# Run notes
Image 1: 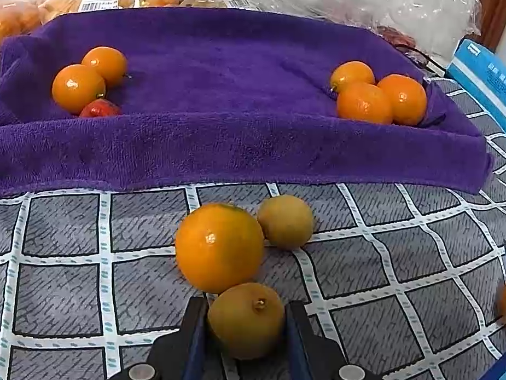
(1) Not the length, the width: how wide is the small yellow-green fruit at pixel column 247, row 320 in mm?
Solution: 25 mm
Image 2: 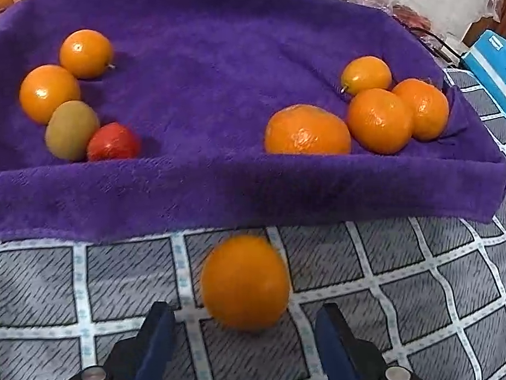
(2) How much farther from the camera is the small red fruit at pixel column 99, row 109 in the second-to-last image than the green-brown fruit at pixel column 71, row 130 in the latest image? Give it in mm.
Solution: 29 mm
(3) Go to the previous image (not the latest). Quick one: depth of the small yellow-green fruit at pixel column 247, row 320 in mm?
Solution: 102 mm
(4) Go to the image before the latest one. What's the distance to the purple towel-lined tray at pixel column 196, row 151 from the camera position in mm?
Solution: 155 mm
